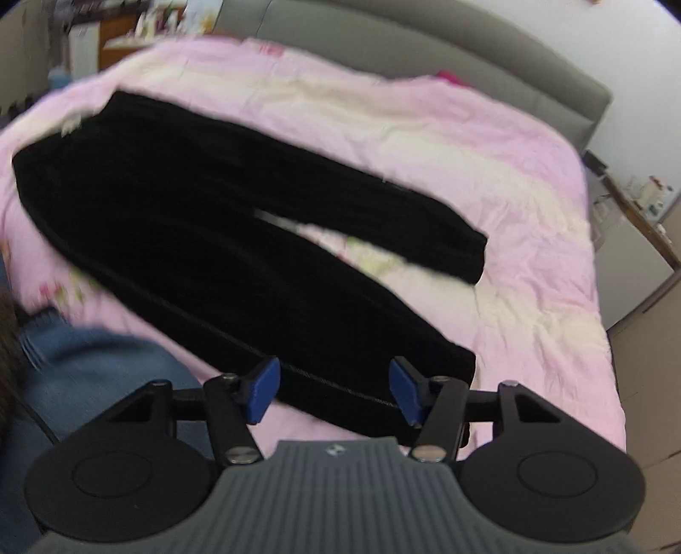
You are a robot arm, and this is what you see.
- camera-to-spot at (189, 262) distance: 0.360 metres
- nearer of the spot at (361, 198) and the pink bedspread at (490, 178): the spot at (361, 198)
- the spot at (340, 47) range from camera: 1.051 metres
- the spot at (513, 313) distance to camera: 0.491 metres
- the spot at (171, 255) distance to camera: 0.359 metres
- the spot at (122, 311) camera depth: 0.317 metres
